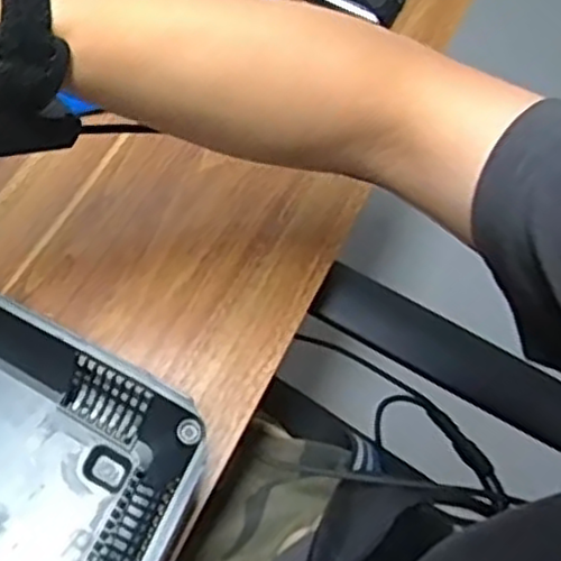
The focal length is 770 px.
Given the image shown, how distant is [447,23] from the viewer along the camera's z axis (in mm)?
674

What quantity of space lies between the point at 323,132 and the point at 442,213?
66 millimetres

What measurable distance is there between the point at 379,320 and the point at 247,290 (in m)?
0.147

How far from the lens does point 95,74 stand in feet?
0.999

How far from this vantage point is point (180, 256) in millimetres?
533

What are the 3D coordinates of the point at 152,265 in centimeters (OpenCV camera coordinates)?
(-8.8, -1.1, 52.5)

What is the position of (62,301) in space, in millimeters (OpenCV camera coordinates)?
(-142, 14, 497)

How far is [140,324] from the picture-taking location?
0.504 meters

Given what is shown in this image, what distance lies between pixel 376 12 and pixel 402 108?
0.325 metres

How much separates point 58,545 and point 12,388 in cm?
8.8

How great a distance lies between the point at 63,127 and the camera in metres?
0.349

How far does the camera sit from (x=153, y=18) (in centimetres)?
30.4

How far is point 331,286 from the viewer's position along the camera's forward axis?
638 mm

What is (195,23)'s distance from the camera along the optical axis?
0.309 m

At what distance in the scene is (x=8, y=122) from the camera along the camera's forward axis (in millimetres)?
331

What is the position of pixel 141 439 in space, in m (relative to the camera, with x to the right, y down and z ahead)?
(-0.080, 0.088, 0.455)
